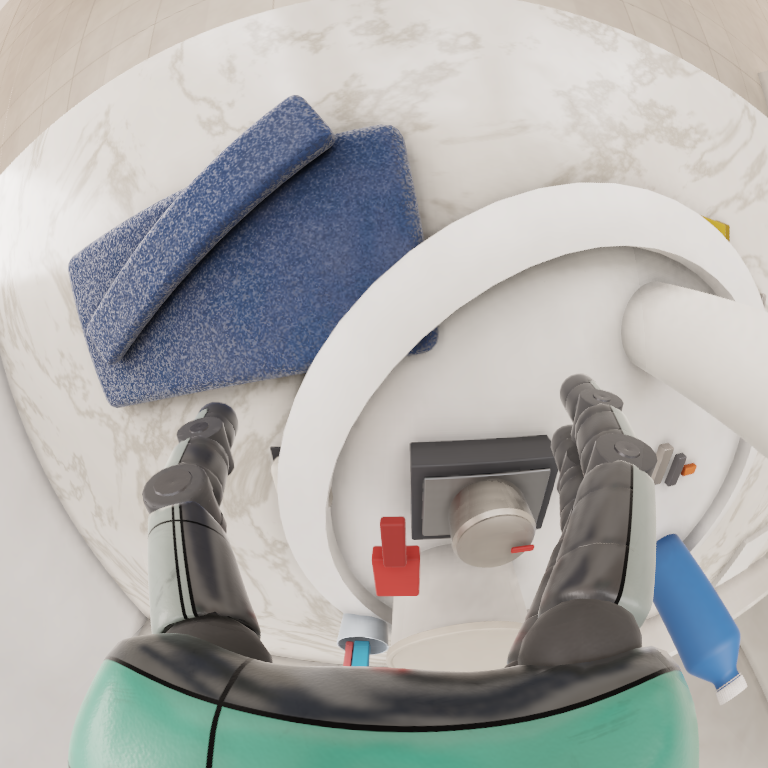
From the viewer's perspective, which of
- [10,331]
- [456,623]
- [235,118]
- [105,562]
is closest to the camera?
[235,118]

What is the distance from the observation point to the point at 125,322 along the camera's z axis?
220 millimetres

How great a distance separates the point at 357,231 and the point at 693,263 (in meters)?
0.29

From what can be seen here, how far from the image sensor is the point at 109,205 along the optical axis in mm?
226

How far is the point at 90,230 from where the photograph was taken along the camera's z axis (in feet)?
0.77

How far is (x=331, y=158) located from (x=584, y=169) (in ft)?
0.68

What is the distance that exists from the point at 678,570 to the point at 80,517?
101.6cm

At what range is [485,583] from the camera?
0.28 metres

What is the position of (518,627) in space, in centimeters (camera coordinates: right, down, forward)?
(12.5, 22.6, 23.5)

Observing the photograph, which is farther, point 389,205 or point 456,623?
point 456,623

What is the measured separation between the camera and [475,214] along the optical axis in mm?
202

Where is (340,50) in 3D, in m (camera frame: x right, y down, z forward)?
(-0.036, -0.275, 0.176)

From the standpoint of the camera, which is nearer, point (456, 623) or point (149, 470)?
point (456, 623)

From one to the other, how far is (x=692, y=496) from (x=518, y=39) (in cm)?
58.6

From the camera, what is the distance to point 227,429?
0.12 m

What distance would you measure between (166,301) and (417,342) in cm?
21.1

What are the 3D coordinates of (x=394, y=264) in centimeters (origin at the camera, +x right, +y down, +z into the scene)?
(0.7, -8.2, 22.0)

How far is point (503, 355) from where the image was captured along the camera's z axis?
257 mm

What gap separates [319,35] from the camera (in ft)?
0.55

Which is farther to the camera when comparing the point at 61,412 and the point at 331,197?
the point at 61,412

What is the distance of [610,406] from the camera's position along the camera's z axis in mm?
87

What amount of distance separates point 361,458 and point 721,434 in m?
0.47

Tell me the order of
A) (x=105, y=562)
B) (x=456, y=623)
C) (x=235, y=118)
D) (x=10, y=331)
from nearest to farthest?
(x=235, y=118), (x=456, y=623), (x=10, y=331), (x=105, y=562)
